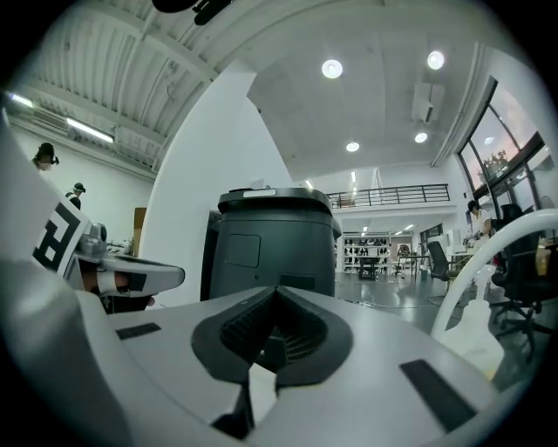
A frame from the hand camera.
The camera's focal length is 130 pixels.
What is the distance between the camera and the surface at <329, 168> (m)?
5.519 m.

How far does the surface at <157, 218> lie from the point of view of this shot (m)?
0.360 m.

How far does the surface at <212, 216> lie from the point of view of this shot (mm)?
855 mm.

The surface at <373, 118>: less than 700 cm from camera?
Yes.

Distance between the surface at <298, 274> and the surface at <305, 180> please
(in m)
6.143 m.

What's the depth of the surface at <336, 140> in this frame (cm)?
427.7 cm.

